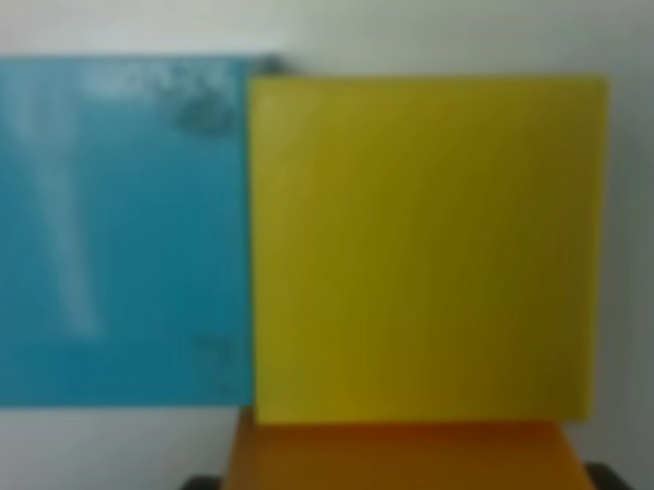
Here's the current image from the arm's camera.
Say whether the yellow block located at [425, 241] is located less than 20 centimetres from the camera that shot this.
Yes
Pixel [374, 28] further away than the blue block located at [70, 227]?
Yes
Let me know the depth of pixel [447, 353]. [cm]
12.1 centimetres
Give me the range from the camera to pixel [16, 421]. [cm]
17.1 centimetres
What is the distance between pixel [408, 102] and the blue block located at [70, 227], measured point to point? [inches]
1.9 inches
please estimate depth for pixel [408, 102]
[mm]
116 millimetres
